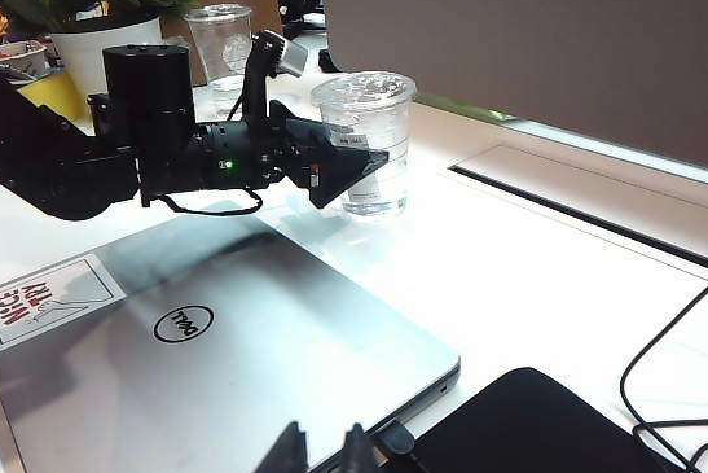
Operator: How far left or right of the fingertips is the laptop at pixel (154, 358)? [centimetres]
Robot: Roughly 14.3cm to the left for the laptop at pixel (154, 358).
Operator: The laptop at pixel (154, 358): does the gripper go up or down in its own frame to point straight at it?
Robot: In the end effector's frame, the vertical direction toward the laptop at pixel (154, 358) is down.
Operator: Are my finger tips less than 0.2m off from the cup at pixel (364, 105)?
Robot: No.
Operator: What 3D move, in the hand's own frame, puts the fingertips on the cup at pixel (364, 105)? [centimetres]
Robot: Using the gripper's own axes, the move from the fingertips to the cup at pixel (364, 105) is 1.4cm to the left, 9.9cm down and 41.5cm forward.
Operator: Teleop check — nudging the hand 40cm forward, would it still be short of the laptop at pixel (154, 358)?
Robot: No.
